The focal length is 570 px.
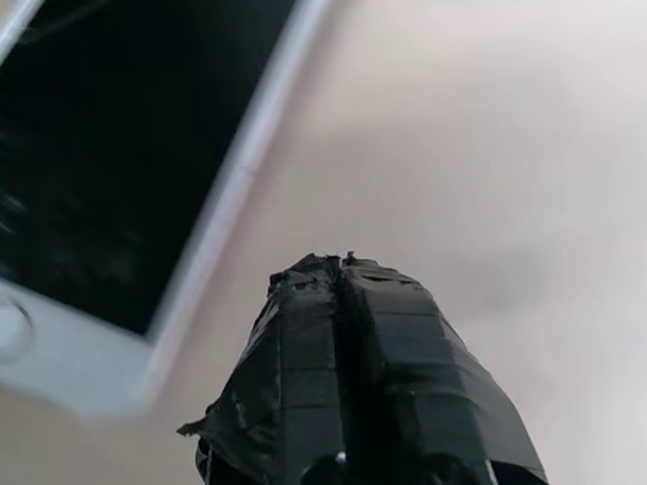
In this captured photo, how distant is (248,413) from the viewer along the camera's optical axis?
6.0 centimetres

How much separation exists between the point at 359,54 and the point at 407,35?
0.057 ft

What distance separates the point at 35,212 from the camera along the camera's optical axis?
109mm

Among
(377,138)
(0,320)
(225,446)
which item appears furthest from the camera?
(377,138)

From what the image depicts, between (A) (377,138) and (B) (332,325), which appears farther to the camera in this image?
(A) (377,138)

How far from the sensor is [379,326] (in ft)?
0.227

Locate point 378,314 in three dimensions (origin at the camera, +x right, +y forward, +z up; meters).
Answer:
(0.007, 0.071, -0.009)

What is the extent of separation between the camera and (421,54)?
16.1cm

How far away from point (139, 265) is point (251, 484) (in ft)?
0.218

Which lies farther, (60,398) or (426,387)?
(60,398)

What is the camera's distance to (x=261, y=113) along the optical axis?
13.7 centimetres

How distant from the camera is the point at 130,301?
0.362 feet

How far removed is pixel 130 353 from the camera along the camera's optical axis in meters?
0.108

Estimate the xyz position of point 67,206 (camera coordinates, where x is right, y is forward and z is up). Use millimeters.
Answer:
(-52, 111, 7)

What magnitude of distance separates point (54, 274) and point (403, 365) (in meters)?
0.075

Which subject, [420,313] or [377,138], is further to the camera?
[377,138]

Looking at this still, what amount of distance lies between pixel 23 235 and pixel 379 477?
83 millimetres

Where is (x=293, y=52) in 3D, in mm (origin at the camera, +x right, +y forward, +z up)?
(-8, 145, 49)

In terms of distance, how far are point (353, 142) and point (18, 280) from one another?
84 mm

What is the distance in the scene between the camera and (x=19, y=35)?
0.120m

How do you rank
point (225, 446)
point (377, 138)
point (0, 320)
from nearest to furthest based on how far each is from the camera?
point (225, 446)
point (0, 320)
point (377, 138)

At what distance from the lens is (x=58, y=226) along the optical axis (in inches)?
4.31

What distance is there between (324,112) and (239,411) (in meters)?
0.099
